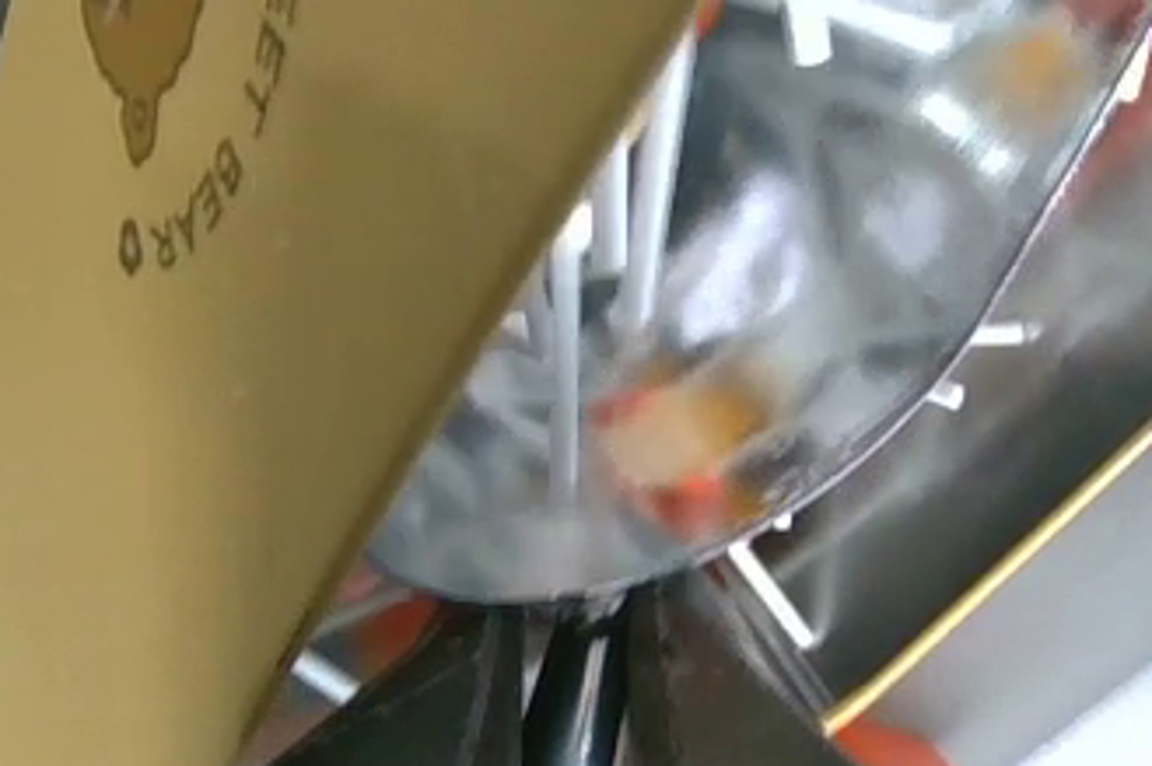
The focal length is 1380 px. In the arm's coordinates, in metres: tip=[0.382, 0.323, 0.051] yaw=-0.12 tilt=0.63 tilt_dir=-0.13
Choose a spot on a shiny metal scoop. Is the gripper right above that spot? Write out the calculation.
Shiny metal scoop: pixel (579, 491)
Spot straight below the gripper: (417, 382)
Error right in the picture: about -0.007 m (as if seen from straight overhead; perspective puts the point's pixel right of the landing spot)
Error up in the picture: about 0.035 m (as if seen from straight overhead; perspective puts the point's pixel below the landing spot)
Picture right, in the arm's axes = (cos(yaw), sin(yaw)) = (cos(-0.12), sin(-0.12)) = (0.993, -0.120)
Picture up, in the arm's axes = (-sin(yaw), cos(yaw)) = (0.120, 0.993)
Move = error right * picture right + error up * picture up = -0.007 * (0.993, -0.120) + 0.035 * (0.120, 0.993) = (-0.003, 0.036) m
Goal = tip + move = (0.382, 0.323) + (-0.003, 0.036) = (0.379, 0.359) m
Length of the move = sqrt((-0.003)^2 + 0.036^2) = 0.036 m
Lined up (within 0.02 m)? 0.036 >= 0.02, so no
